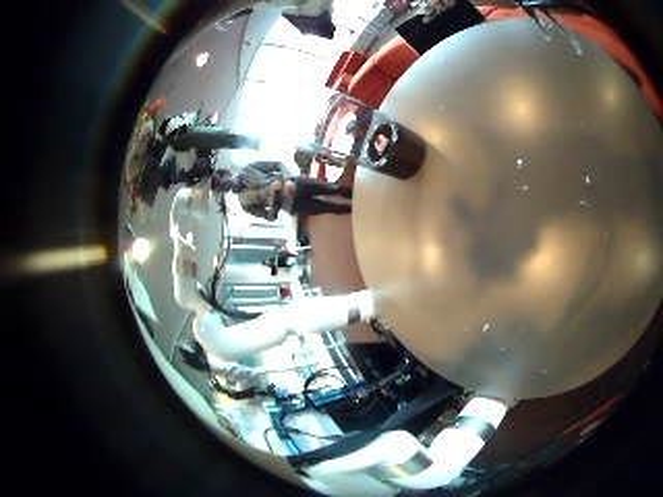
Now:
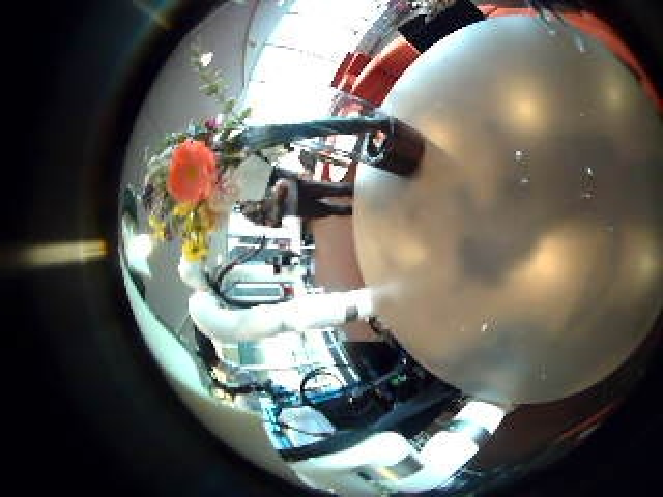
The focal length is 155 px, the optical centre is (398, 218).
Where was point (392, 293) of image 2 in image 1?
[393, 294]
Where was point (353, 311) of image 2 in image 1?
[355, 314]
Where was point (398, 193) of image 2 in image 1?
[399, 196]
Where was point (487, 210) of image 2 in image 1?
[488, 213]
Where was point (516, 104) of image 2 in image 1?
[516, 106]
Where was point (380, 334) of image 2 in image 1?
[381, 335]
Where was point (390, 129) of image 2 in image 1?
[392, 133]
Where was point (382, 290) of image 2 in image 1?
[383, 292]
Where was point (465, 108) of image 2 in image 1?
[465, 112]
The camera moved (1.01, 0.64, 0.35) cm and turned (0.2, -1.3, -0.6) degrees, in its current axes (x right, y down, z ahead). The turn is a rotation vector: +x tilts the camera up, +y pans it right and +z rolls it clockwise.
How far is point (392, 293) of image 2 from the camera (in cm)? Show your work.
Same point in image 1: (393, 294)
Lens distortion: small
Corrected for the turn = (393, 294) rotated by (-0.2, 1.3, 0.6) degrees = (396, 295)
Disparity in x = 396 - 392 = 4 px, too small to triangulate
Depth ≈ 36.6 cm
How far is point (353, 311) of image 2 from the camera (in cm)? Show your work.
Same point in image 1: (355, 314)
Lens distortion: too large to triangulate
Depth ≈ 40.0 cm
